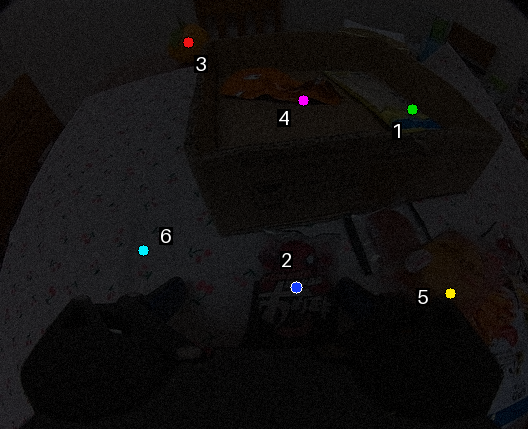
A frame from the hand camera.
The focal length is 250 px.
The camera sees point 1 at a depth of 208 mm.
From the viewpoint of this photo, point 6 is 174 mm away.
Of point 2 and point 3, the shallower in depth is point 2.
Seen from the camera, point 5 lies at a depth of 112 mm.
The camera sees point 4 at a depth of 247 mm.
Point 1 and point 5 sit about 195 mm from each other.
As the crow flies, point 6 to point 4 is 221 mm.
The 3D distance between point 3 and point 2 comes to 425 mm.
